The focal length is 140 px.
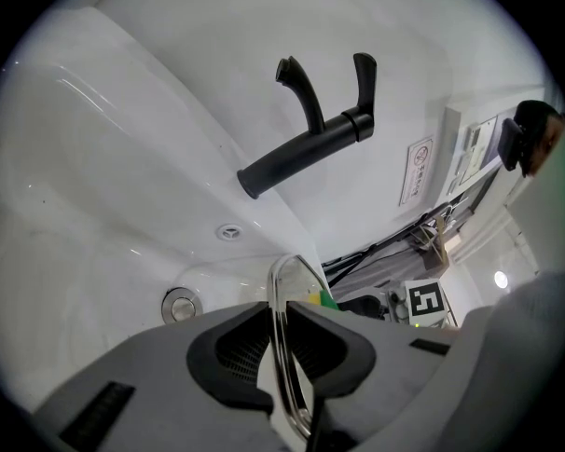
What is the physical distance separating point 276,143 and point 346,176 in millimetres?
183

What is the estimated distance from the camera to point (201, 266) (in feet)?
0.579

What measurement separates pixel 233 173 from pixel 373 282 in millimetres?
689

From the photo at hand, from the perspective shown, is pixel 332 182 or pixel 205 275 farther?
pixel 332 182

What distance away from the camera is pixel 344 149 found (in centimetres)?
25.4

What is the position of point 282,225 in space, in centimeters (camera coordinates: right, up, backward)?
(0.1, 0.2, -24.3)

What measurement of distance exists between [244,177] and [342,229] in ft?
1.281

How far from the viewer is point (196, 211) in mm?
118

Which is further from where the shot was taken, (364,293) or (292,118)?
(364,293)

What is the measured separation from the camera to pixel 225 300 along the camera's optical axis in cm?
20.2

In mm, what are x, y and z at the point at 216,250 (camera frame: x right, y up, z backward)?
(-84, -31, -167)

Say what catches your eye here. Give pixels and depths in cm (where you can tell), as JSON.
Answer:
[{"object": "white sticker", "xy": [419, 169]}, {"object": "tap", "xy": [304, 149], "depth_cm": 14.7}]

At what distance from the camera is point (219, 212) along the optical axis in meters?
0.130

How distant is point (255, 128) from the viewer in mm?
191

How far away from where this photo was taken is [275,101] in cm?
16.8

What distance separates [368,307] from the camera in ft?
0.775

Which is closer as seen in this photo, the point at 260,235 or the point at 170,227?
the point at 170,227

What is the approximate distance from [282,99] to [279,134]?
56mm
